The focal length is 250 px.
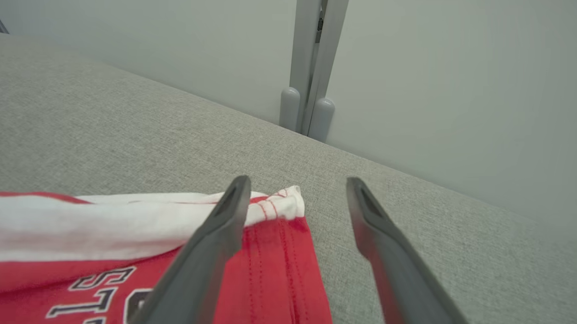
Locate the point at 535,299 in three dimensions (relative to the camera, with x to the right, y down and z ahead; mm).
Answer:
(160, 89, 151)

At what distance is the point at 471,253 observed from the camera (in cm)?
17.1

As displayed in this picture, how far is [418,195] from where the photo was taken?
0.207m

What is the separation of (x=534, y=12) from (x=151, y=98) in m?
0.457

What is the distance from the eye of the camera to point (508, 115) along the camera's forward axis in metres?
0.379

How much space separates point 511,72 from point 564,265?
0.931ft

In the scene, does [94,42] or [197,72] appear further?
[94,42]

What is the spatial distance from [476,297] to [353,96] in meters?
0.378

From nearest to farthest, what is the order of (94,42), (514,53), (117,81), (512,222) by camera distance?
1. (512,222)
2. (117,81)
3. (514,53)
4. (94,42)

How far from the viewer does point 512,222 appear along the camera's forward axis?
202 millimetres

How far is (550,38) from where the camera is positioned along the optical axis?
298mm

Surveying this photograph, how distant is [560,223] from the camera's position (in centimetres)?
46.6

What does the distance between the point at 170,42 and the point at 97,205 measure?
53.7 cm

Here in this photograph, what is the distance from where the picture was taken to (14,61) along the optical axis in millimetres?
263

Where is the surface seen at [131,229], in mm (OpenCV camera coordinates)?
(-71, 30, 111)

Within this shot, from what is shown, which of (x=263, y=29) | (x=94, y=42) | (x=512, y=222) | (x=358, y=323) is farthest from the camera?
(x=94, y=42)

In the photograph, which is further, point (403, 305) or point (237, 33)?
point (237, 33)

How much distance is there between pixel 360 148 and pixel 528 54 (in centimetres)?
29.9

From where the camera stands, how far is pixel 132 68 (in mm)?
633

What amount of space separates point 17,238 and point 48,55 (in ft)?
0.968

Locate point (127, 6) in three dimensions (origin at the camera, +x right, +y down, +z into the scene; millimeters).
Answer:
(-341, -330, 513)

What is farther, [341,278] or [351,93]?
[351,93]

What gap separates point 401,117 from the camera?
454mm
